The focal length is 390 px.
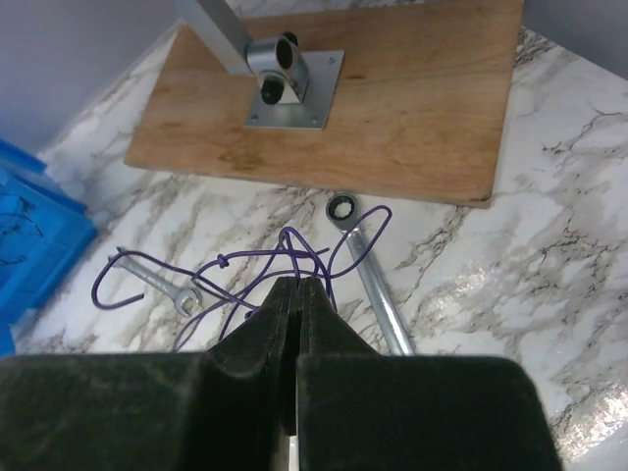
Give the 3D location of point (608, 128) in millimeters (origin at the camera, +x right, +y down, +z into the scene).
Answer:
(243, -91, 316)

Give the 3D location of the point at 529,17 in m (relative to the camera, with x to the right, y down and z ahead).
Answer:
(0.213, -0.221, 0.382)

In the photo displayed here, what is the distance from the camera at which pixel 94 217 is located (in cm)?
49.8

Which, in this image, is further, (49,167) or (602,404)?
(49,167)

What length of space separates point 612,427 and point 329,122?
0.342m

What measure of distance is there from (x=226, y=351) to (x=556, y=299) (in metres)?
0.294

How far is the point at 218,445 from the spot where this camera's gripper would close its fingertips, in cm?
10.6

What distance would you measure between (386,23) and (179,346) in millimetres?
407

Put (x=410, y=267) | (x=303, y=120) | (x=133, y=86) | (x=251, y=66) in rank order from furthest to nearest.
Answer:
(x=133, y=86) → (x=303, y=120) → (x=251, y=66) → (x=410, y=267)

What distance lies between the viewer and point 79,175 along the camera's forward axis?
538 millimetres

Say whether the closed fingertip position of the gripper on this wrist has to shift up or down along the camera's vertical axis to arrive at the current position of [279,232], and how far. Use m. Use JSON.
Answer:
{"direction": "up", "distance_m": 0.025}

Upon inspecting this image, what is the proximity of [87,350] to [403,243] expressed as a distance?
1.216ft

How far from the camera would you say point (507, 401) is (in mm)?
31

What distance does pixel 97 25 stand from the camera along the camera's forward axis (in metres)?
0.526

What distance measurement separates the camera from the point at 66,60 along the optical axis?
535 mm

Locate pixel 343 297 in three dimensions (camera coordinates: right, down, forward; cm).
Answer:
(2.5, 5.4, 34.9)

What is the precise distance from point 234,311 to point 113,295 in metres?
0.166

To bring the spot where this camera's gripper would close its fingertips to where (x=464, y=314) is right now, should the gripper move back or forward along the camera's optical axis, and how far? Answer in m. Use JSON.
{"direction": "forward", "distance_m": 0.161}

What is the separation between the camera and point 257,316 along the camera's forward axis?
102 millimetres

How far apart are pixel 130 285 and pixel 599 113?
0.495 metres

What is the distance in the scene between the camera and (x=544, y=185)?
319mm

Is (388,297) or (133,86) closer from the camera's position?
(388,297)

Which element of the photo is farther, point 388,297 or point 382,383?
point 388,297

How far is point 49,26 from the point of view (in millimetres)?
498

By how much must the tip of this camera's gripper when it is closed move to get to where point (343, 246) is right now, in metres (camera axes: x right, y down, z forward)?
(0.032, -0.011, 0.216)

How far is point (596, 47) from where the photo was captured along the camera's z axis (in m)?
0.347

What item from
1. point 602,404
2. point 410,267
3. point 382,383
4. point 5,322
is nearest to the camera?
point 382,383
